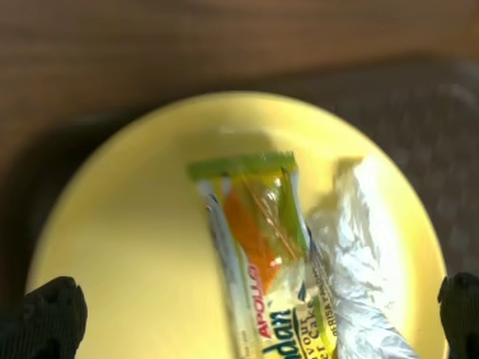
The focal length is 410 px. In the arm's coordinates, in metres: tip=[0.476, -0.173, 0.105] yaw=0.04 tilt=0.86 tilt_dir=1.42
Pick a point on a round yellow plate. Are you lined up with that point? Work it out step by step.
Round yellow plate: at (125, 239)
Where the gripper would land if lowered straight down: (207, 307)
Error right in the image: about -0.040 m
Error up in the image: about 0.028 m
Image right, in the arm's axes = (cos(yaw), sin(yaw)) = (cos(0.04), sin(0.04)) = (0.999, 0.040)
Image up, in the arm's axes = (-sin(yaw), cos(yaw)) = (-0.040, 0.999)
Move = error right * image right + error up * image up = -0.040 * (0.999, 0.040) + 0.028 * (-0.040, 0.999) = (-0.041, 0.026) m
Target = tip + move = (0.476, -0.173) + (-0.041, 0.026) = (0.435, -0.147) m
Distance to move = sqrt((-0.041)^2 + 0.026^2) = 0.049 m
Lined up (within 0.02 m)? 0.049 >= 0.02, so no
